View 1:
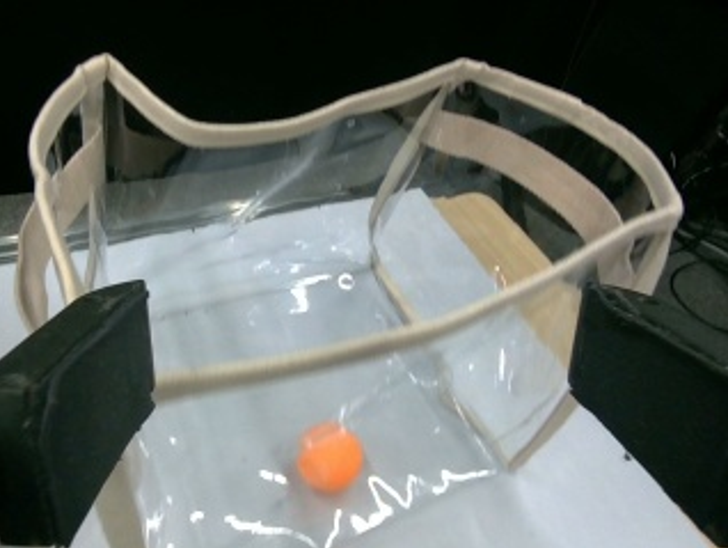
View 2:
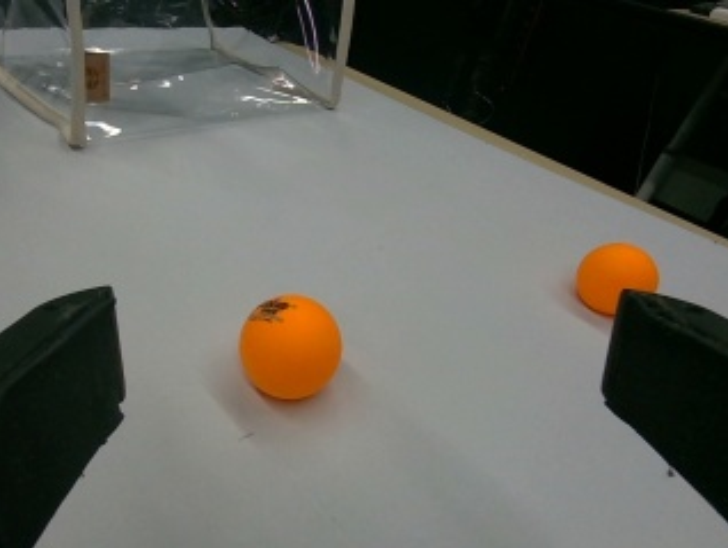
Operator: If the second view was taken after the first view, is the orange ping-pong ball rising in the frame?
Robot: yes
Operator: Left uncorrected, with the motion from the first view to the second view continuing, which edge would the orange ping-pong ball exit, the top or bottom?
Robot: top
